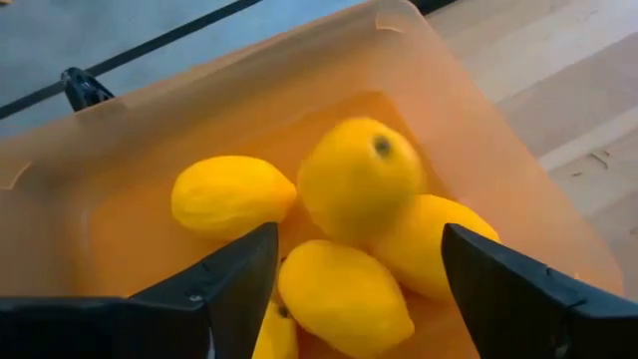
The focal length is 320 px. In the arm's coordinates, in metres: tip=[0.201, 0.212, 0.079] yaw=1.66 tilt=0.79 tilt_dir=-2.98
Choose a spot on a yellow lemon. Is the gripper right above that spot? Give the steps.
Yellow lemon: at (342, 297)
Going straight down, the gripper lands at: (351, 266)
Gap right in the image ≈ -0.005 m
Gap up in the image ≈ -0.015 m
Image right, in the arm's axes = (cos(yaw), sin(yaw)) = (cos(1.66), sin(1.66)) = (-0.089, 0.996)
Image up, in the arm's axes = (-sin(yaw), cos(yaw)) = (-0.996, -0.089)
Move = gap right × image right + gap up × image up = -0.005 × (-0.089, 0.996) + (-0.015) × (-0.996, -0.089) = (0.015, -0.004) m
New position = tip + move = (0.201, 0.212) + (0.015, -0.004) = (0.216, 0.208) m
Length of the move = √(0.015² + (-0.004)²) = 0.016 m
Lined up (within 0.02 m)? 0.016 < 0.02, so yes
